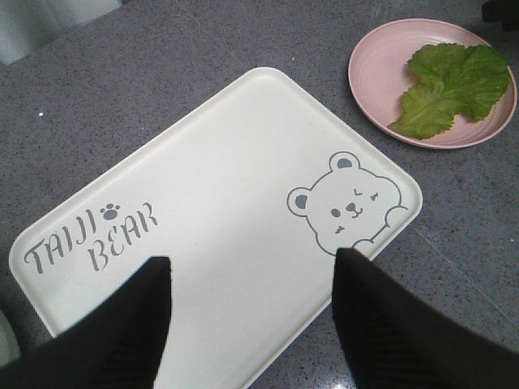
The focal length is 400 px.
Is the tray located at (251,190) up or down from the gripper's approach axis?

Down

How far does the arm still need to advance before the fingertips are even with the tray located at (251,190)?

Approximately 11.9 in

